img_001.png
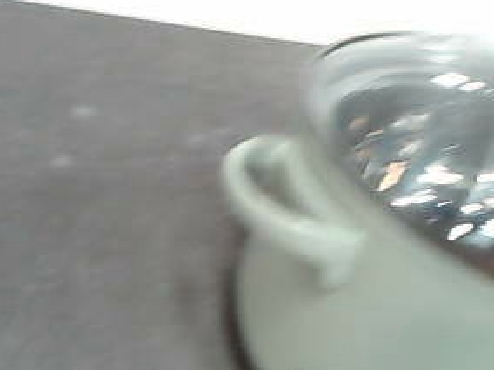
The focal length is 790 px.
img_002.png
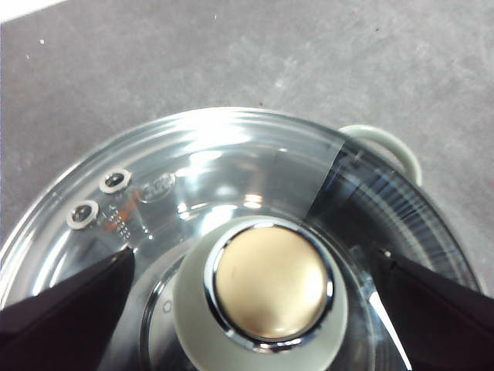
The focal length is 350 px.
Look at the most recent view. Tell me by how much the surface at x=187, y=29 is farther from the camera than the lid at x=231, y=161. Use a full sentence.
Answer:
The additional distance from the camera to the surface at x=187, y=29, beyond the lid at x=231, y=161, is 9 inches.
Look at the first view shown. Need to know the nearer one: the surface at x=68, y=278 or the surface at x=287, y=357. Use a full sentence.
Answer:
Of the surface at x=68, y=278 and the surface at x=287, y=357, the camera is closer to the surface at x=287, y=357.
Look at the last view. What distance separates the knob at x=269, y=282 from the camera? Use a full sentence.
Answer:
The camera's distance to the knob at x=269, y=282 comes out to 5 inches.
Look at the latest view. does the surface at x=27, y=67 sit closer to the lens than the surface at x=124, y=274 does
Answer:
No.
